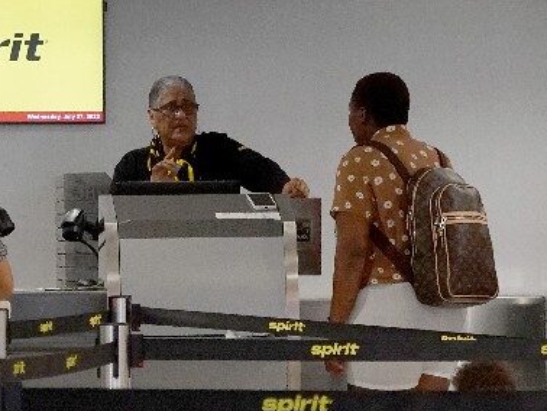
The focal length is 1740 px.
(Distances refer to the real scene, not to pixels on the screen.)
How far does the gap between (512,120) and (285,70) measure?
154 centimetres

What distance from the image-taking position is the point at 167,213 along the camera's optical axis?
19.2ft

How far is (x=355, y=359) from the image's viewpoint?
4575 millimetres

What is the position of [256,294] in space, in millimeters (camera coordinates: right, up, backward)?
(-55, -297, -5818)

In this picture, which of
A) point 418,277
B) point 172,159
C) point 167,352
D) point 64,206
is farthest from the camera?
point 64,206

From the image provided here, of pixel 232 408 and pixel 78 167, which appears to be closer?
pixel 232 408

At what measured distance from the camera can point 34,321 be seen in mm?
5098

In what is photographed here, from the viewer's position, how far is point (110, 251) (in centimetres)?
580

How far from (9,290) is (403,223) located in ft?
4.58

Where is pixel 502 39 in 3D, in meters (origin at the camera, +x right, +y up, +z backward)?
(1.51, 1.09, -11.49)

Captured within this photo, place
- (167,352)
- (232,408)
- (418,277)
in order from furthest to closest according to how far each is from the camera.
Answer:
(418,277), (167,352), (232,408)

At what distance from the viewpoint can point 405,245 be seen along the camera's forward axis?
18.2 ft

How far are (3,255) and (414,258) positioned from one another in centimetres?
140

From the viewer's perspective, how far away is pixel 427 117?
11462 mm

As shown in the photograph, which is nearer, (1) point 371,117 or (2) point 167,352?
(2) point 167,352

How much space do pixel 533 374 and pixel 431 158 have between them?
14.5ft

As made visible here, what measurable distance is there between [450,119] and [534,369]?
7.36 feet

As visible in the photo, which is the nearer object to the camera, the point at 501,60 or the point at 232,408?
the point at 232,408

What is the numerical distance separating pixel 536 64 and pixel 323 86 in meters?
1.41

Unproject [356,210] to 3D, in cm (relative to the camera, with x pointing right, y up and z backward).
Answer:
(26, -2, -552)

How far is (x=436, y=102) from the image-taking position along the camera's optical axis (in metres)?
11.5

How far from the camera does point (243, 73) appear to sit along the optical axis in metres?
11.4

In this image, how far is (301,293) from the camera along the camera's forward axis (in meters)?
11.3
